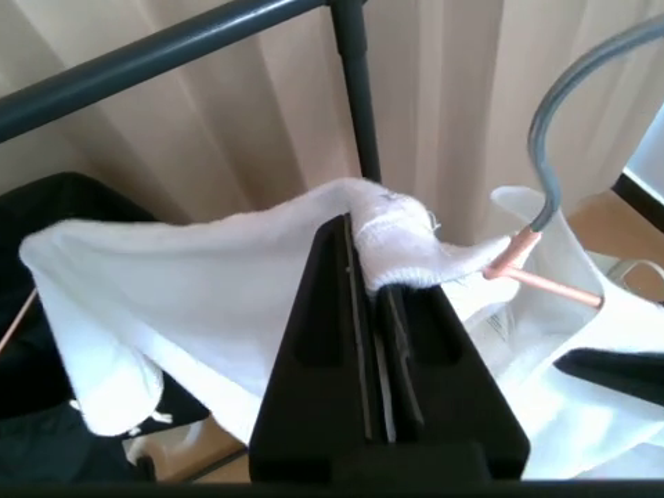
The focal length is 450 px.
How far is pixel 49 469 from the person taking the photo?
433mm

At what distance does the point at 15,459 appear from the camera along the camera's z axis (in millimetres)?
405

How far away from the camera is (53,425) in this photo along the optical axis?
42.1 centimetres

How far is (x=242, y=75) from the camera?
1.806 feet

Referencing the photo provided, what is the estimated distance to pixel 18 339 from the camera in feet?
1.463

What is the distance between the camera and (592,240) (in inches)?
56.70

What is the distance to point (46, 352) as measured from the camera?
0.466m

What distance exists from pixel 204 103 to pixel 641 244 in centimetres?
141.4

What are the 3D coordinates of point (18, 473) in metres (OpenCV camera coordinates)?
(-0.296, 0.213, 0.415)

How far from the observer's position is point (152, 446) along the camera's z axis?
1264mm

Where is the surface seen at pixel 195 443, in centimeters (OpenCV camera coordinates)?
(-39.5, 56.5, 128.8)

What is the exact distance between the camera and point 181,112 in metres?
0.559

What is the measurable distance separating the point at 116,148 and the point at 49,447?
0.342 metres

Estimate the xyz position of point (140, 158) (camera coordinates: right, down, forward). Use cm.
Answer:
(-25.0, -11.8, 58.0)
